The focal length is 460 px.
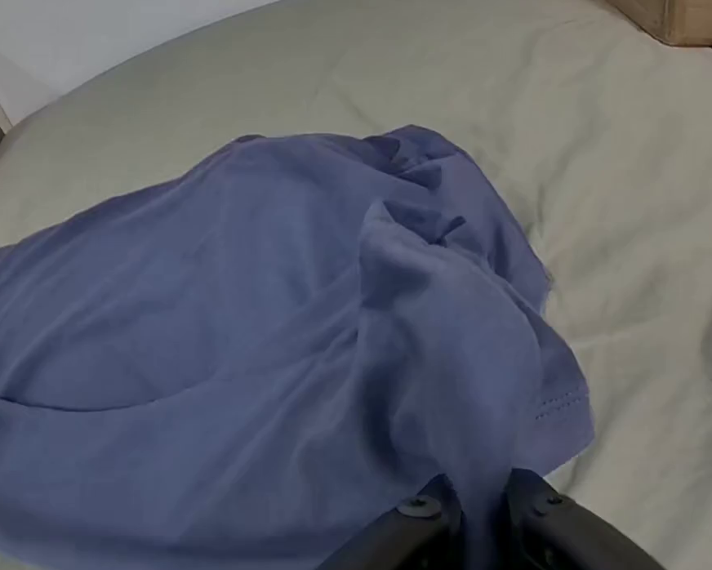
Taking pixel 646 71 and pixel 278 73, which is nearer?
pixel 646 71

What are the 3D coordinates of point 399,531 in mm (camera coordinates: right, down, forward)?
(6, 46, 80)

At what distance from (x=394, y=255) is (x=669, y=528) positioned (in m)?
0.16

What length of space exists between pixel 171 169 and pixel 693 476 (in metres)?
0.51

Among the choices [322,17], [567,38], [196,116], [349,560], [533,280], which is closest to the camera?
[349,560]

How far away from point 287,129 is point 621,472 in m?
0.40

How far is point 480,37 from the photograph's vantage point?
483 millimetres

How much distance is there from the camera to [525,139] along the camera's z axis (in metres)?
0.33

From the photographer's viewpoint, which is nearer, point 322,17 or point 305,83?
point 305,83

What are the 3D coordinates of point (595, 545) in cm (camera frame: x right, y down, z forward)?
(3.7, 4.5, 6.3)

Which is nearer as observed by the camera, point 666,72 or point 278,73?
point 666,72

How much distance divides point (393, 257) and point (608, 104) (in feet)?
0.98

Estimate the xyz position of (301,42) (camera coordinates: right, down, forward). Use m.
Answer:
(-0.097, -0.349, 0.627)

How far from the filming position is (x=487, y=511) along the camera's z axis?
0.09m

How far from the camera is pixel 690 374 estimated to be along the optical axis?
179 mm

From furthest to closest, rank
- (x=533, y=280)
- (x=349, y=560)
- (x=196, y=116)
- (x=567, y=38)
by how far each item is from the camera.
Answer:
(x=196, y=116) → (x=567, y=38) → (x=533, y=280) → (x=349, y=560)

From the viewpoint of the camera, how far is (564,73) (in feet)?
1.25

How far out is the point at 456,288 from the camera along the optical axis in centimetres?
14.9

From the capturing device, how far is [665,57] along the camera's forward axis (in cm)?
37.0

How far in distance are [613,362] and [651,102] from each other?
265mm

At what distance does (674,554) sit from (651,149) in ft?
0.91

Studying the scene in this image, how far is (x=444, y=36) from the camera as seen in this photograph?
0.51 meters

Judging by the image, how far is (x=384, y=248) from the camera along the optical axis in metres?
0.16
